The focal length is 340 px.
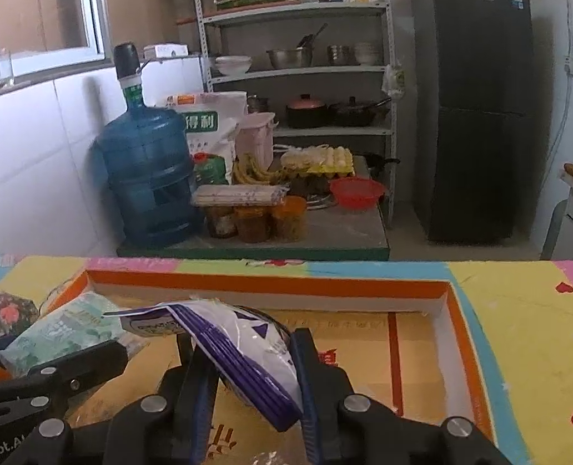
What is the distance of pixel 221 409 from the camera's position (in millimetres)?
177

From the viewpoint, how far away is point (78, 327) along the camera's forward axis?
0.16 metres

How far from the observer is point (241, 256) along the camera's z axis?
92.5cm

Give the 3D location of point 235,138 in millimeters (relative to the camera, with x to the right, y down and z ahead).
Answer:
(-196, -370, 1286)

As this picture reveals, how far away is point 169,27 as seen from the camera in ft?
5.34

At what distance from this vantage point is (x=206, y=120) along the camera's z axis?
1205mm

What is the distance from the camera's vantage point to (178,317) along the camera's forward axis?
4.11 inches

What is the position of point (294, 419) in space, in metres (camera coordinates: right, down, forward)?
(0.003, 0.054, 0.087)

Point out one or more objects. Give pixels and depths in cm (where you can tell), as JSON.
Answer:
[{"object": "purple-and-white packet", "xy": [246, 362], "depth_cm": 9.2}, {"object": "cartoon-print cloth", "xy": [566, 362]}]

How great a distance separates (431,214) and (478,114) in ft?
2.01

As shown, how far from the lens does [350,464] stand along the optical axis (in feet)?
0.21

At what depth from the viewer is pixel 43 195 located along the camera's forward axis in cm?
67.2

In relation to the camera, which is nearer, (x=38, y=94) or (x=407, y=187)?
(x=38, y=94)

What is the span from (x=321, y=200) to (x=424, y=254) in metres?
0.91

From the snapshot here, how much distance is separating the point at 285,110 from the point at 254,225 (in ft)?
3.85

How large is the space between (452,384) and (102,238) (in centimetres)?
98.8

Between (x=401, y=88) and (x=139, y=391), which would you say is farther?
(x=401, y=88)

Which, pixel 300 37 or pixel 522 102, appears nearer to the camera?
pixel 522 102
